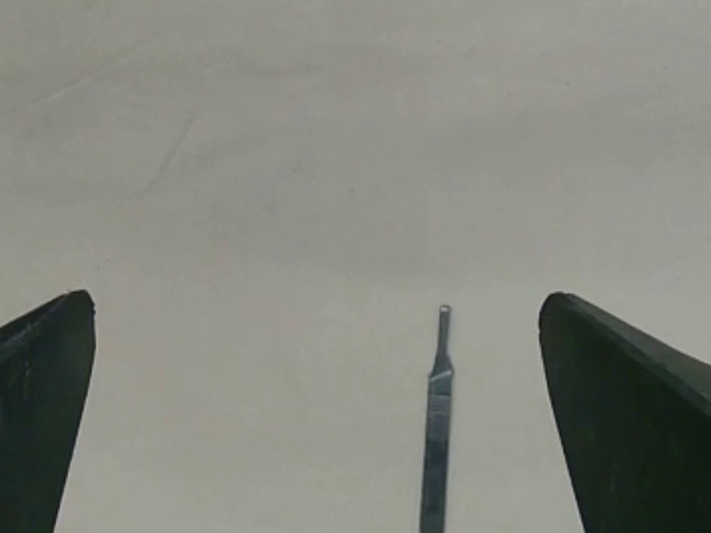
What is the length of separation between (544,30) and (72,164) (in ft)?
0.604

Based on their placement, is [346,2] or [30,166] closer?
[346,2]

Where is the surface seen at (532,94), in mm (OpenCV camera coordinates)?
(60, -58, 266)

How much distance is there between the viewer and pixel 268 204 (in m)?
0.301

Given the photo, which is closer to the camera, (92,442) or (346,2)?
(346,2)

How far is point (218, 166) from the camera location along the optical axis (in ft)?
0.971

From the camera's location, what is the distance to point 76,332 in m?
0.138

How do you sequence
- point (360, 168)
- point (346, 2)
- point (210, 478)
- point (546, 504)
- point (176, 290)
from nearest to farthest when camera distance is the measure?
point (346, 2), point (360, 168), point (176, 290), point (546, 504), point (210, 478)

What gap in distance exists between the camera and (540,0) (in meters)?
0.251

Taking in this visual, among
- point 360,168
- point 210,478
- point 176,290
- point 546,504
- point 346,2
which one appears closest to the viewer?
point 346,2

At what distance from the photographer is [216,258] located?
31.5 cm

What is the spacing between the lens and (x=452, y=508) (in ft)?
1.180

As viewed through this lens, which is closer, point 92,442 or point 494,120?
point 494,120

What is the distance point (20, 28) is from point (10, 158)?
54 millimetres

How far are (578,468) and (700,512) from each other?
1.63 inches

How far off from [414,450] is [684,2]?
20.7cm

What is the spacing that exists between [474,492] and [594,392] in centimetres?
24.3

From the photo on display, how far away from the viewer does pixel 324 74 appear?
273 mm

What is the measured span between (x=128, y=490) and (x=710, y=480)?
1.131 ft

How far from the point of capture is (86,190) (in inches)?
12.17

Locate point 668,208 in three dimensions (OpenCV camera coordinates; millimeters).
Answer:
(109, -21, 278)

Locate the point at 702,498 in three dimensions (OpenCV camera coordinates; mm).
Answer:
(39, 26, 90)

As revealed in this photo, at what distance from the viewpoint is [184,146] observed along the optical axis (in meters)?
0.293
